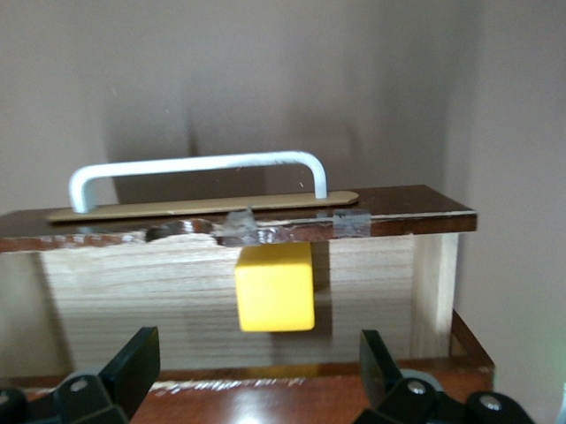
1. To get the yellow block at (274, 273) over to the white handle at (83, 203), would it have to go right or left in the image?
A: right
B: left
B: left
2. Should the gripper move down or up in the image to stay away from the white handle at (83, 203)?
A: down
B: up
A: down
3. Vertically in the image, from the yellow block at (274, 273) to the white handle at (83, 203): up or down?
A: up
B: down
A: up
